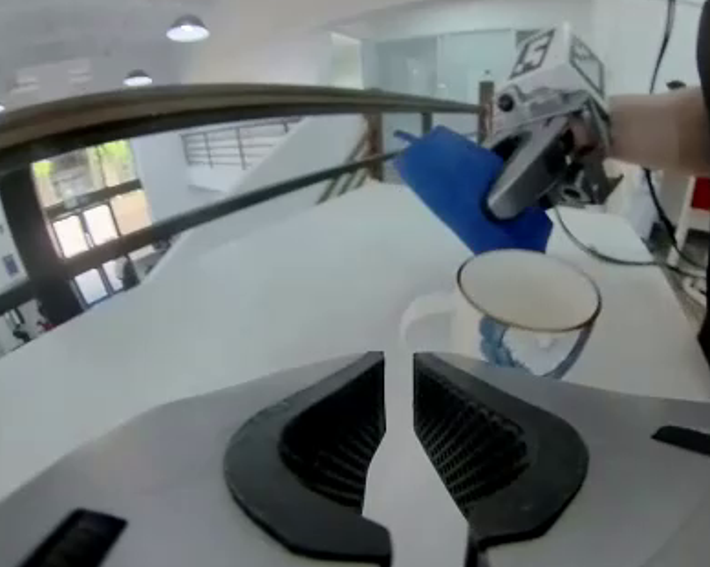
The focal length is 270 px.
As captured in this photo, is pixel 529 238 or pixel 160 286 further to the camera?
pixel 160 286

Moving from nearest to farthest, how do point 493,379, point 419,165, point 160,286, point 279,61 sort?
point 493,379
point 419,165
point 160,286
point 279,61

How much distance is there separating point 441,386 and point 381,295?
22.9cm

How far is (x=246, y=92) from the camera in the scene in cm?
47.3

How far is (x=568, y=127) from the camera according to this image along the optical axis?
0.153m

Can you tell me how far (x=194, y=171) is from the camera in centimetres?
575.2

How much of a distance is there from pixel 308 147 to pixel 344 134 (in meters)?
0.598

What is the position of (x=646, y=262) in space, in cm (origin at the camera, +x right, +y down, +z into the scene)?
(42.7, -0.6, 28.3)

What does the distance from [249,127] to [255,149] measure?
0.418 m

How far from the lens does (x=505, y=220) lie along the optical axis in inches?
6.80

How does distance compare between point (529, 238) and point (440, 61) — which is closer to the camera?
point (529, 238)

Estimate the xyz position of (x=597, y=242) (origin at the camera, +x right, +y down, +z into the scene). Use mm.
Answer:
(390, -48, 347)

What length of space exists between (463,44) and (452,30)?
0.965 ft

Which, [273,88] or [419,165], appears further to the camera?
[273,88]

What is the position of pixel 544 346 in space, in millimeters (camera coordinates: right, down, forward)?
(86, 33, 113)

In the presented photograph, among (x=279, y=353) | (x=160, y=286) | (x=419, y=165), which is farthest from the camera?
(x=160, y=286)

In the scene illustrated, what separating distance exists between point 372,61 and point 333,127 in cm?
263.3

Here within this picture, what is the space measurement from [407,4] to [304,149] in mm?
1950

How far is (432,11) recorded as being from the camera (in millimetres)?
2407

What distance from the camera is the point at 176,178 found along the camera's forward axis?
558.1cm

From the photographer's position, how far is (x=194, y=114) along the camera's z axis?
426 mm

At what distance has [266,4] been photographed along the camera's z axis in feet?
8.686

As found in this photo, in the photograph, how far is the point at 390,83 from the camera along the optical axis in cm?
405.2
